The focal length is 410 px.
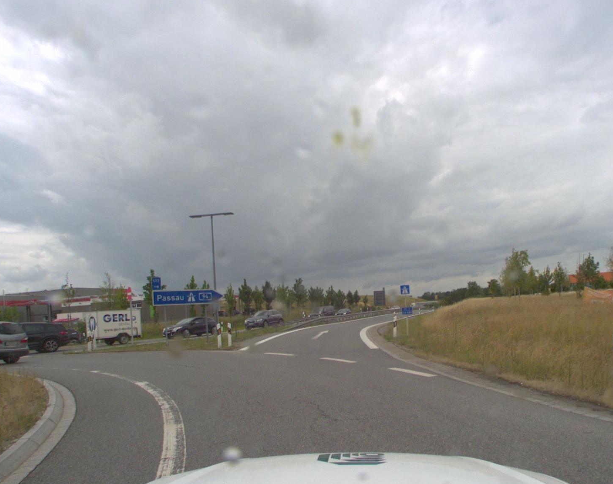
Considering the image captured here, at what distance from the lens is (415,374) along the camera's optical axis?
8.08 metres

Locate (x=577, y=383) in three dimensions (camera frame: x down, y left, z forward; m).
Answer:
(2.24, -4.41, 6.01)

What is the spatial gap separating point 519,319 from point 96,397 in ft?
54.3

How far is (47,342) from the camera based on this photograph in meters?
22.4

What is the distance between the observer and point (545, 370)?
7.22 m

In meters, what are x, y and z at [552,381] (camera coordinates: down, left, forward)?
(2.28, -4.10, 6.21)

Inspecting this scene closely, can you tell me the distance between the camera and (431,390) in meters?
6.43

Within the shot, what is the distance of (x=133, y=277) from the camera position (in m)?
20.9

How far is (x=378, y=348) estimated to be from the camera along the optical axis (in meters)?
13.7

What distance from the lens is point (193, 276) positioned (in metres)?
50.1

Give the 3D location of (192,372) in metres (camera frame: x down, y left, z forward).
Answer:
(3.23, 2.82, 10.18)

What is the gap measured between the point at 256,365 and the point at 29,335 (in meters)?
10.2

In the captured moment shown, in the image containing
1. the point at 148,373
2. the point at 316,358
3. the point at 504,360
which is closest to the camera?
the point at 504,360

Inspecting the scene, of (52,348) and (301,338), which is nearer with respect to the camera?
(301,338)

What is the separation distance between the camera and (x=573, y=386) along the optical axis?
5836mm

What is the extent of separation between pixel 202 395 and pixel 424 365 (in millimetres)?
5062

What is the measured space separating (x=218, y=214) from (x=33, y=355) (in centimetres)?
1137

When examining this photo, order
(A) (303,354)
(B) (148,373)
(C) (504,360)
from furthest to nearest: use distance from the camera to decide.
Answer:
(A) (303,354) > (B) (148,373) > (C) (504,360)

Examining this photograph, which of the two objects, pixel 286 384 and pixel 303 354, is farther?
pixel 303 354

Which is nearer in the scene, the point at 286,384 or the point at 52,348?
the point at 286,384

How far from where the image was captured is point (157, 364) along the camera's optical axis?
493 inches

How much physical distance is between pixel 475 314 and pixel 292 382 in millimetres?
19770

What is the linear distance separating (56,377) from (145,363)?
8.29 feet
